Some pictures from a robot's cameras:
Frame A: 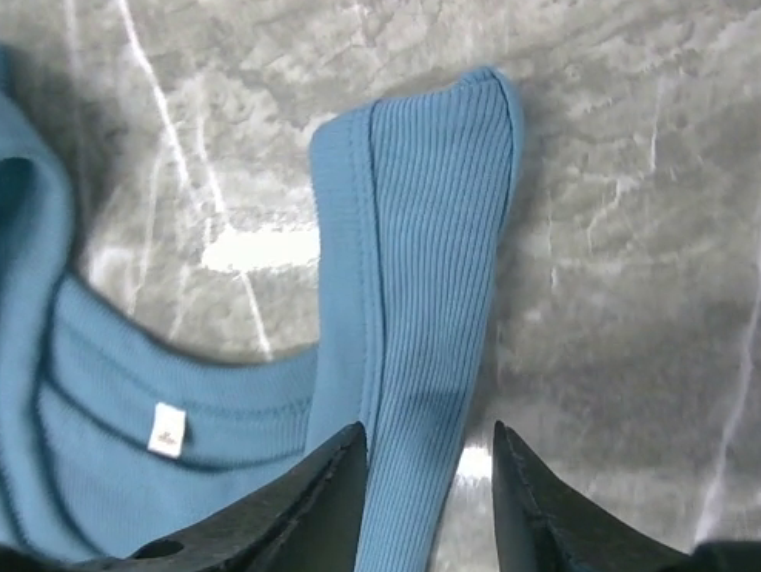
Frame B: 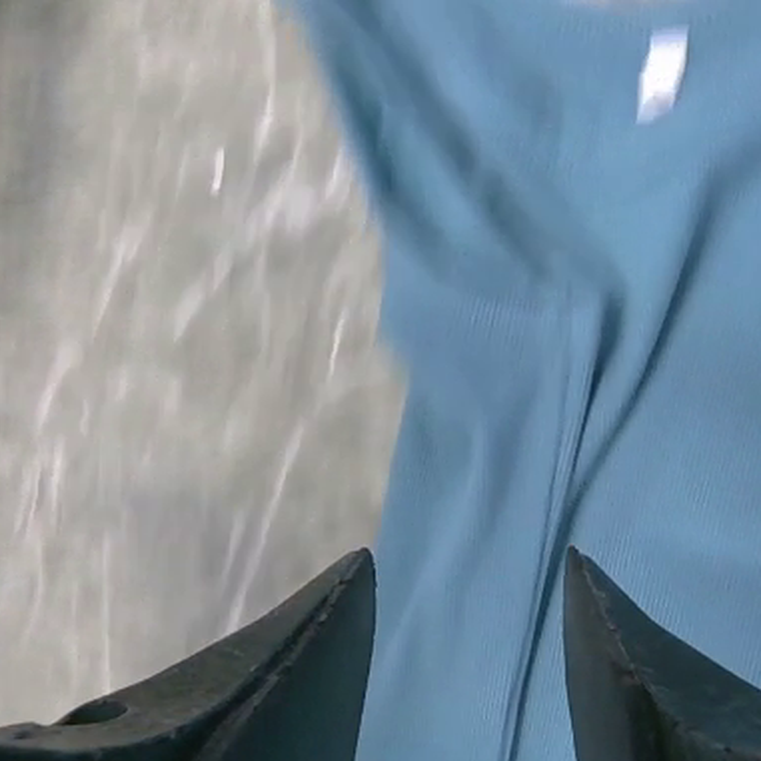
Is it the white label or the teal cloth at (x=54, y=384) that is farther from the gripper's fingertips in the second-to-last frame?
the teal cloth

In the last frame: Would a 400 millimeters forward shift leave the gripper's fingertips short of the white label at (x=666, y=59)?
no

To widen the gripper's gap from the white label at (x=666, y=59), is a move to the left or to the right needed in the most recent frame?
left

